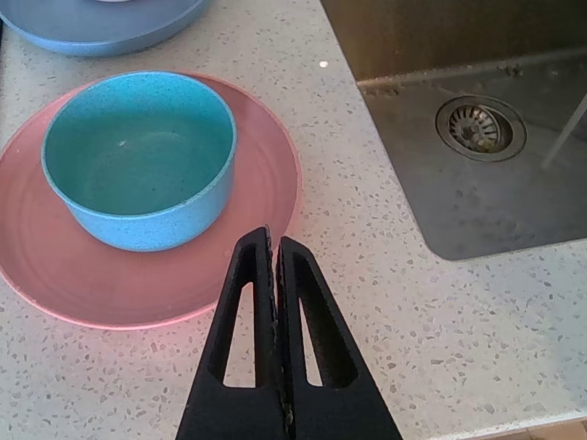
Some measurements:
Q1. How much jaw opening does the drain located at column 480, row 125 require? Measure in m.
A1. 0.104

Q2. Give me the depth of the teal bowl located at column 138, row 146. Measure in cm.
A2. 27.3

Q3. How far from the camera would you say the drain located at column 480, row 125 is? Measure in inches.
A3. 22.0

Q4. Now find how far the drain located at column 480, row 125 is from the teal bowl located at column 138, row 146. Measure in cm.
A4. 46.7

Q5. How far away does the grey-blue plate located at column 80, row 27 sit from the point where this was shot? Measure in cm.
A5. 34.5

